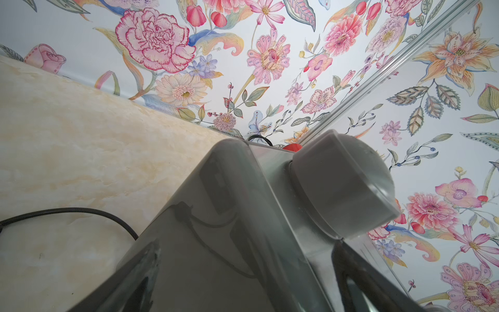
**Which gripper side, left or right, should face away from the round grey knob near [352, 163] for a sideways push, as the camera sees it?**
Left

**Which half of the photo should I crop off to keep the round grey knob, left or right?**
Left

